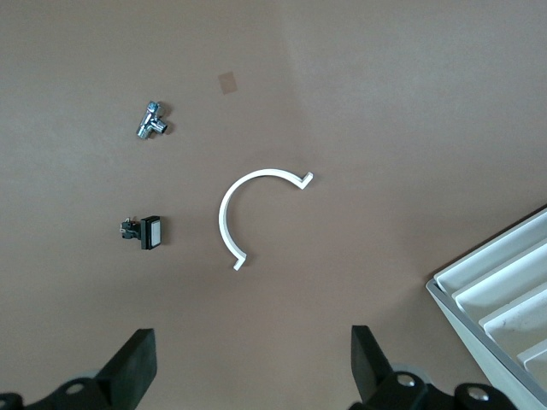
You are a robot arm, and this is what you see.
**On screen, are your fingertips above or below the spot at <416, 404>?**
Above

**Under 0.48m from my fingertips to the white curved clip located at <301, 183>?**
Yes

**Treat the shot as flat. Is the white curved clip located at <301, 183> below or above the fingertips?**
Above

